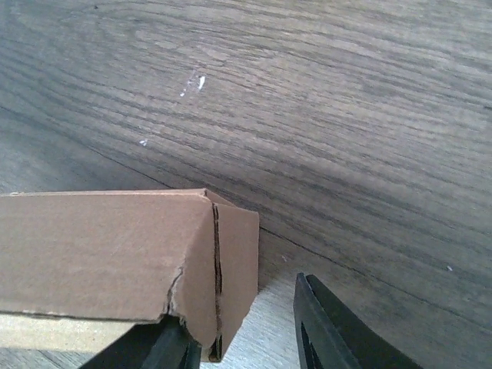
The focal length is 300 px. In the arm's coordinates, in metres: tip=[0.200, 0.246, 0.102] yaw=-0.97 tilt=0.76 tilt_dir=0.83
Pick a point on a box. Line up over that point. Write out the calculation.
Box: pixel (98, 263)
Where the gripper would land: (281, 285)
Error right in the picture ≈ -0.033 m
Error up in the picture ≈ 0.008 m
Picture right, in the arm's axes = (cos(yaw), sin(yaw)) = (cos(-0.97), sin(-0.97)) = (0.565, -0.825)
Picture up, in the arm's axes = (-sin(yaw), cos(yaw)) = (0.825, 0.565)
Move = error right * picture right + error up * picture up = -0.033 * (0.565, -0.825) + 0.008 * (0.825, 0.565) = (-0.012, 0.032) m
Target = tip + move = (0.200, 0.246) + (-0.012, 0.032) = (0.188, 0.278) m
Length of the move = sqrt((-0.012)^2 + 0.032^2) = 0.034 m
Lined up before the move (within 0.02 m)? 0.034 >= 0.02, so no
